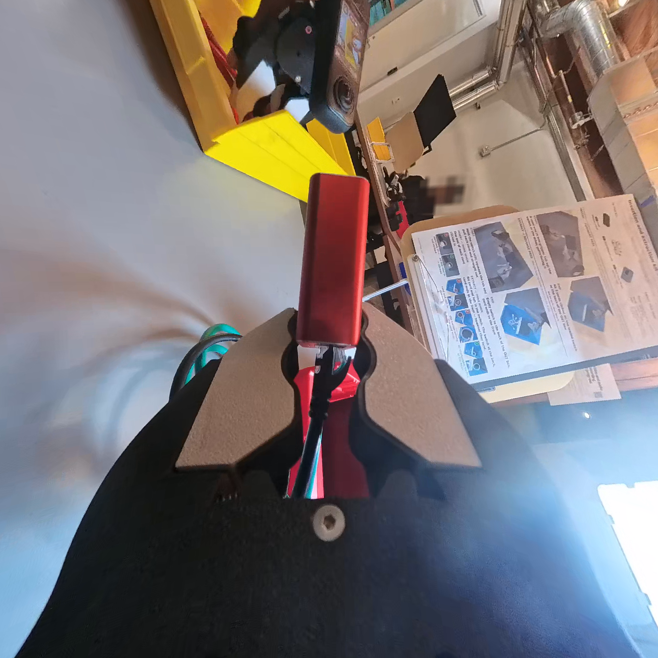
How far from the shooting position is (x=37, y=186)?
0.498ft

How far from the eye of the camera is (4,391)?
0.122 m

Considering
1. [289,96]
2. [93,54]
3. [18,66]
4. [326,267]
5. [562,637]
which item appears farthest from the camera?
[289,96]

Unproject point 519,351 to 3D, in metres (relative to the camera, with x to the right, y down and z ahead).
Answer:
(0.321, 0.038, 0.467)

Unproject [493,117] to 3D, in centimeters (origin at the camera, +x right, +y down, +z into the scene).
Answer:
(253.1, -325.9, 425.1)

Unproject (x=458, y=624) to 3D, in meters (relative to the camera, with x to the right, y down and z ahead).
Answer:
(0.018, 0.042, 0.039)

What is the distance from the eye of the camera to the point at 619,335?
0.474 meters

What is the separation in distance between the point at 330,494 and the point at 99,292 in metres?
0.295

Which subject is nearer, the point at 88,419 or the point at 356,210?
the point at 356,210

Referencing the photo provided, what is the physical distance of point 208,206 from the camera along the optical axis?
275mm

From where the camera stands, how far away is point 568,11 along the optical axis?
8.962 feet

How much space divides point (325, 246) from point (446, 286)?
0.443 meters

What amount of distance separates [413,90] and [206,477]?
601.0 cm

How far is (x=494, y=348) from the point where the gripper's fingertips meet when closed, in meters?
0.432

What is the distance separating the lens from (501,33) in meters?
3.590

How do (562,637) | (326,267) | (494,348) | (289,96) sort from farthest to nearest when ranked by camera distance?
(494,348) > (289,96) > (326,267) > (562,637)

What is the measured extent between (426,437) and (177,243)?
0.240 meters

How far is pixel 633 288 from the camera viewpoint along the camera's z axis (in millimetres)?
491

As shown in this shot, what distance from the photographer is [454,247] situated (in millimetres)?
498

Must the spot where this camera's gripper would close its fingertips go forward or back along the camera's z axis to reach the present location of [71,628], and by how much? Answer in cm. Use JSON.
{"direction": "back", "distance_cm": 10.4}

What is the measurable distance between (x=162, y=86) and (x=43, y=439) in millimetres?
309

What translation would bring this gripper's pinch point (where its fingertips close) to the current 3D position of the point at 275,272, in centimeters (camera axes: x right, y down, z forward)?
(-7.0, -6.6, 21.7)

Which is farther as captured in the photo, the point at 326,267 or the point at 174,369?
the point at 174,369

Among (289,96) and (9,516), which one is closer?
(9,516)

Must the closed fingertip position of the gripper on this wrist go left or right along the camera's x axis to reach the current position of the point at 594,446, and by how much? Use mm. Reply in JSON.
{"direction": "right", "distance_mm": 460}

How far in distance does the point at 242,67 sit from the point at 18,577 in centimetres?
40.2

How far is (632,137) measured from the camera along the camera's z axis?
2305 millimetres
